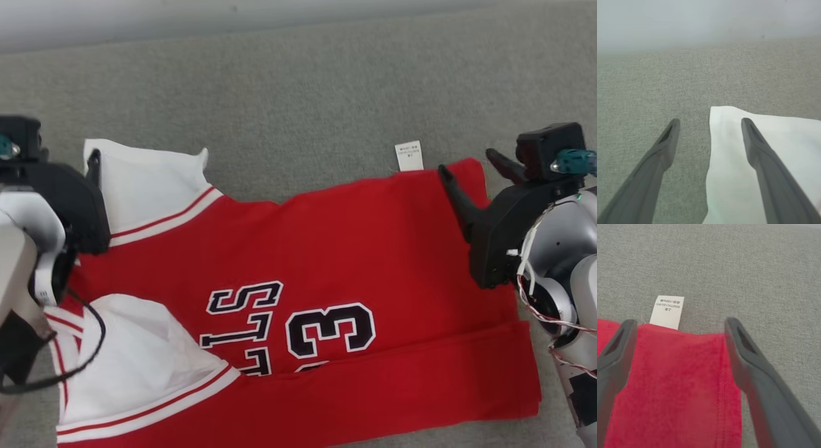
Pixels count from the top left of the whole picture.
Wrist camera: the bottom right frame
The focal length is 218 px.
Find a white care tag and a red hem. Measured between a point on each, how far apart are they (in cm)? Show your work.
White care tag: pixel (667, 312), depth ≈ 20.3 cm
Red hem: pixel (680, 373), depth ≈ 17.3 cm
Gap in the image plane ≈ 5.1 cm
Depth gap = 20.3 - 17.3 = 3.0 cm
Total distance = √(gap in the image plane² + depth gap²) = √(5.1² + 3.0²) = 5.9 cm
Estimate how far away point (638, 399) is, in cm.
16.4
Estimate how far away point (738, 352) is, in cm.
8.8
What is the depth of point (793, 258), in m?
0.265
